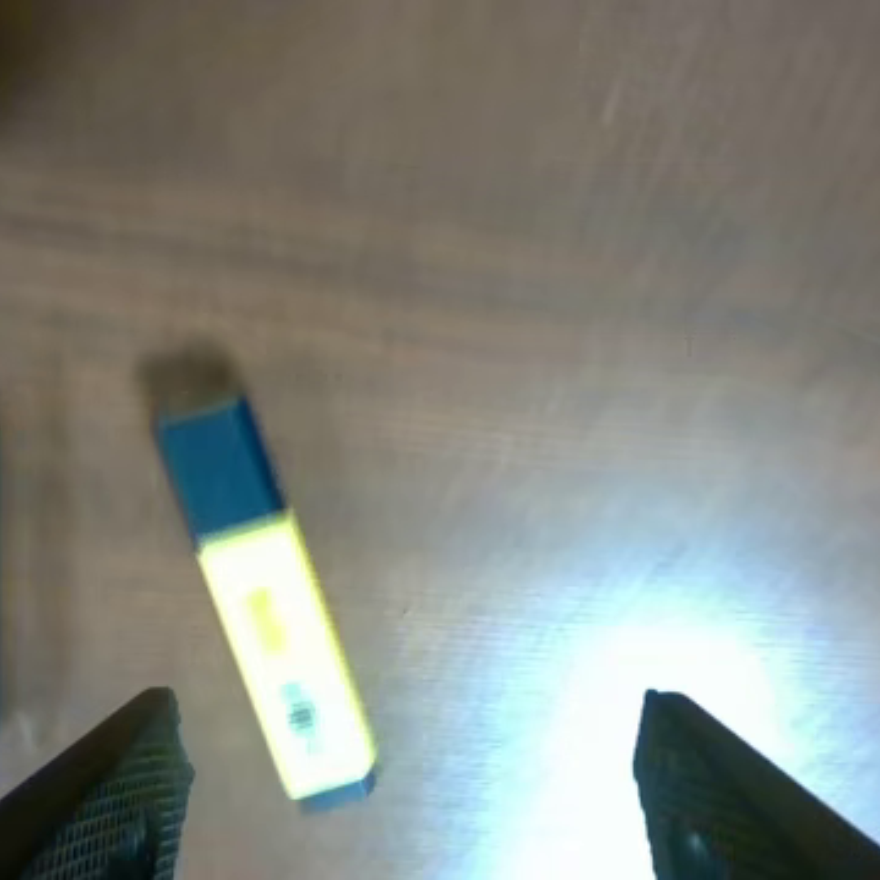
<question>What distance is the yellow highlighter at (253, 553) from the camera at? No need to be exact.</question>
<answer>20 cm</answer>
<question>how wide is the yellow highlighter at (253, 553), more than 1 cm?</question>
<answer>yes</answer>
